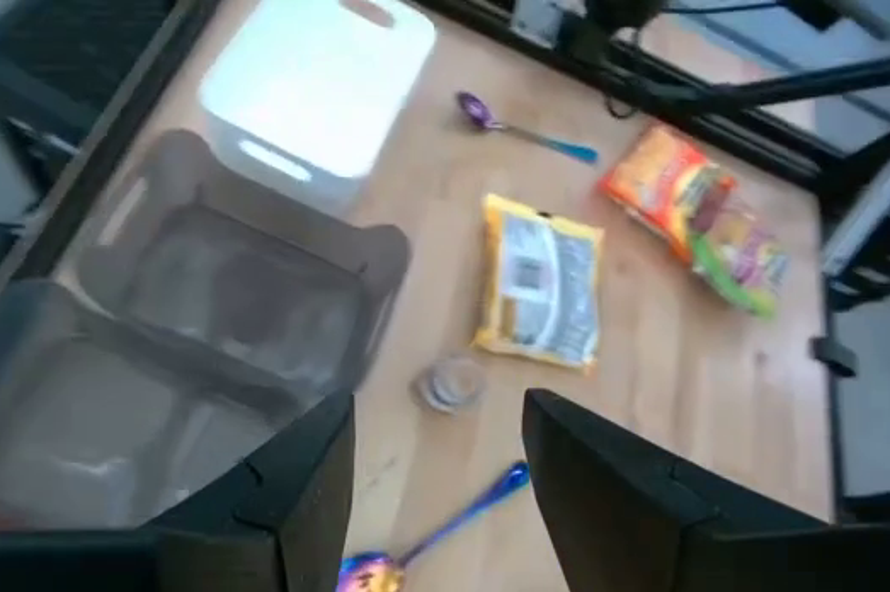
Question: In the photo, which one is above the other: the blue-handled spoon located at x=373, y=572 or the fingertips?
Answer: the fingertips

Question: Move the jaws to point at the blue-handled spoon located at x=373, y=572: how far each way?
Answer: left: 1.8 centimeters, down: 24.7 centimeters

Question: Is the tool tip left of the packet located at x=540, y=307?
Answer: yes

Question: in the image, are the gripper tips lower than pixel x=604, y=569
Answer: no

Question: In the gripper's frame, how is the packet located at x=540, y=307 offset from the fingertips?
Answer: right: 12.1 centimeters, down: 10.0 centimeters, forward: 34.3 centimeters

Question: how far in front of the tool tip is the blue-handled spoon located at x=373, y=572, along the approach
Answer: 20.2 centimeters

